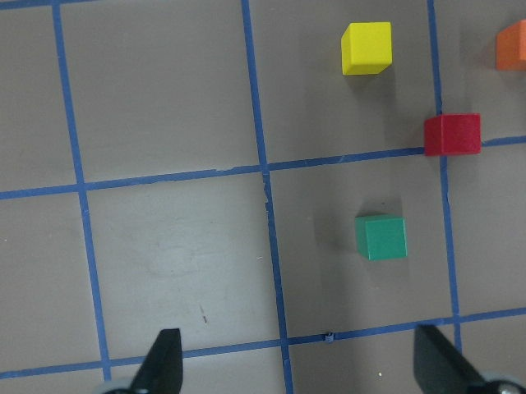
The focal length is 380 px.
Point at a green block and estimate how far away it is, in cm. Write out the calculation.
Position in the image: (380, 233)
Opposite edges: (356, 239), (405, 235)
Size in the image = √((405 - 356)² + (239 - 235)²) = 49 px
Physical size ≈ 6.1 cm
Distance from the camera = focal length · physical size / size in the image = 380 · 6.1 / 49 = 47.3 cm
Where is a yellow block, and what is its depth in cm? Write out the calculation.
Position in the image: (366, 40)
Opposite edges: (366, 22), (366, 74)
Size in the image = 74 - 22 = 52 px
Physical size ≈ 6.1 cm
Distance from the camera = focal length · physical size / size in the image = 380 · 6.1 / 52 = 44.6 cm
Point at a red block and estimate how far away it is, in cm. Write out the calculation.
Position in the image: (452, 133)
Opposite edges: (451, 114), (453, 154)
Size in the image = √((453 - 451)² + (154 - 114)²) = 40 px
Physical size ≈ 4.8 cm
Distance from the camera = focal length · physical size / size in the image = 380 · 4.8 / 40 = 45.6 cm
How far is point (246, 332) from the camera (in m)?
0.512
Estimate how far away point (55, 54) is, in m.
0.480
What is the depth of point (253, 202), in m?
0.503
